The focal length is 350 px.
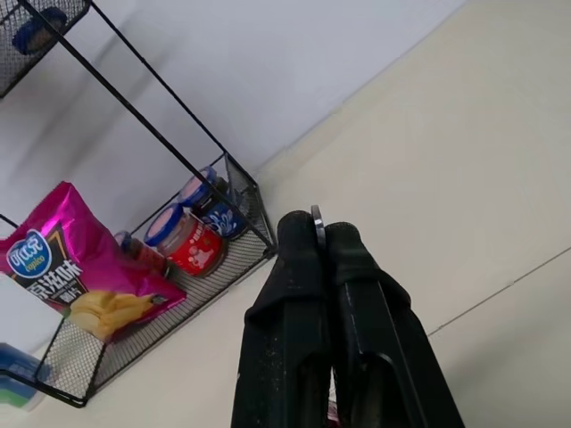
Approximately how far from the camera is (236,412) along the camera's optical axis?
5.4 centimetres

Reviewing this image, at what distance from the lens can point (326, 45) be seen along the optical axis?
1.599 feet

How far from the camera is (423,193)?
0.289 m

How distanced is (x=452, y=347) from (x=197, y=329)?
0.832ft

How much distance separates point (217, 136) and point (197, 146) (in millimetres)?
33

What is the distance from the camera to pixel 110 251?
1.296 ft

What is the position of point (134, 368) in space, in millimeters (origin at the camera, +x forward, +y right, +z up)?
(389, -164, -172)

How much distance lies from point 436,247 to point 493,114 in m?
0.142

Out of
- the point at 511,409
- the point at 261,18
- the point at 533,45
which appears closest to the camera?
the point at 511,409

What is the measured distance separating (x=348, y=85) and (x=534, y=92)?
10.68 inches

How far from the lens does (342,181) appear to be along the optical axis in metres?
0.381

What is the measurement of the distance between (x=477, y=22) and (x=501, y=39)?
3.11 inches

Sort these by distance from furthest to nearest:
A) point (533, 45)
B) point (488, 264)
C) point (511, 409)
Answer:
point (533, 45) → point (488, 264) → point (511, 409)

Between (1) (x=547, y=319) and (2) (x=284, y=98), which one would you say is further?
(2) (x=284, y=98)

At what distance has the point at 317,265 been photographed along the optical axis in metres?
0.075

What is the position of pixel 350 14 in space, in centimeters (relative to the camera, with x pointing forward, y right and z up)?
(47.4, 9.3, 27.2)

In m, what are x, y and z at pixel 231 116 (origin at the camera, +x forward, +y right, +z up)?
(0.515, -0.073, 0.144)

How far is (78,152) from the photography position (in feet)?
1.673

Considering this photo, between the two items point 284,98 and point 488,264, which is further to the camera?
point 284,98

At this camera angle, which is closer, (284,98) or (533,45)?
(533,45)

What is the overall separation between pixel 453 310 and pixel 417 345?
0.548 feet

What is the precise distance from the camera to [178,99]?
460 mm

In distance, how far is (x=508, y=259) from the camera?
204mm
